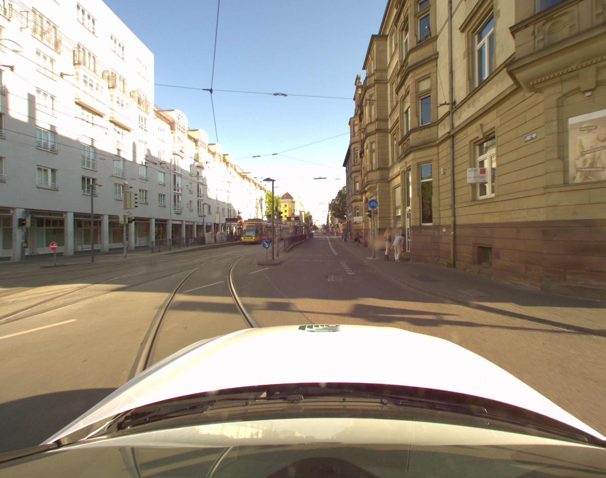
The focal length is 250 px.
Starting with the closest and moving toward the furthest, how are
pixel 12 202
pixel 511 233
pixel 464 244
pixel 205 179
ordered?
pixel 511 233 → pixel 464 244 → pixel 12 202 → pixel 205 179

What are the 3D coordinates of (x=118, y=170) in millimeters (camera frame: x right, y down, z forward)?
(-18164, -6728, 25806)

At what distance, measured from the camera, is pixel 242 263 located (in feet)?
38.2

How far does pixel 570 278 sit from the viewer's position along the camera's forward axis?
17.8 feet

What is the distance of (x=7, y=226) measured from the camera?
795 inches

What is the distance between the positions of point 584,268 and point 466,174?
4593 millimetres

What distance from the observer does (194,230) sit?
41066 mm

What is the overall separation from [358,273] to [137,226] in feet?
108

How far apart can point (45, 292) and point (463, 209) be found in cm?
1255

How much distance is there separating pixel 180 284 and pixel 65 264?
873 cm

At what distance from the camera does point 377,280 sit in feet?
25.2

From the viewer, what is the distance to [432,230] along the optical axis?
444 inches

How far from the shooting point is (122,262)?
12429mm

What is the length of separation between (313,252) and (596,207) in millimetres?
16374

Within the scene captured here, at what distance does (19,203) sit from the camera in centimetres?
1784

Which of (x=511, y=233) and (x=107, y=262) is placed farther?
(x=107, y=262)

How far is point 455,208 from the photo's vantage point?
393 inches

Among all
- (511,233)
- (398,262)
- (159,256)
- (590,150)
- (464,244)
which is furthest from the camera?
(159,256)

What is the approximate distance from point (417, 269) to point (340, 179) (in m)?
15.2

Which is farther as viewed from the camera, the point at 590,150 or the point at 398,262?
the point at 398,262

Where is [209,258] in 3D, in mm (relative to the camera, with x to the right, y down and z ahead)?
(-5221, 1059, 14654)

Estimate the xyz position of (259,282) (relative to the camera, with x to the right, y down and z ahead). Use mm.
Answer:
(-1141, 1157, 6966)

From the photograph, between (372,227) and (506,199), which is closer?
(506,199)
